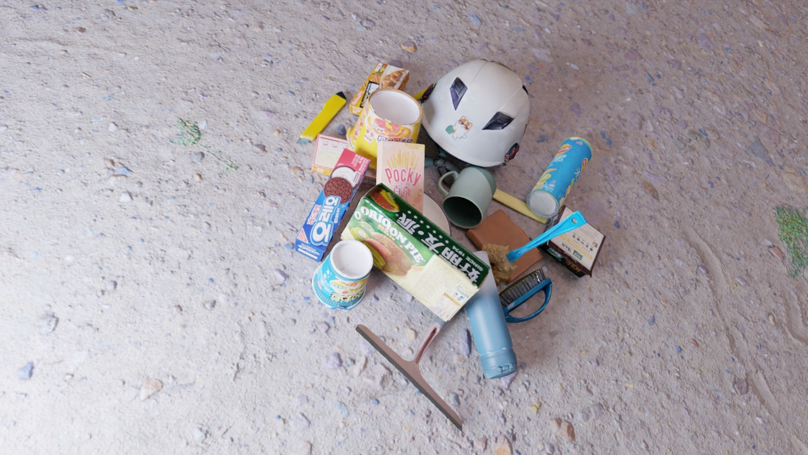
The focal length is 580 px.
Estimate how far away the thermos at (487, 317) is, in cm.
102.2
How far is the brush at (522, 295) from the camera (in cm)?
108.6
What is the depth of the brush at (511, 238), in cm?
103.3
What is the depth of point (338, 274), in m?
0.93
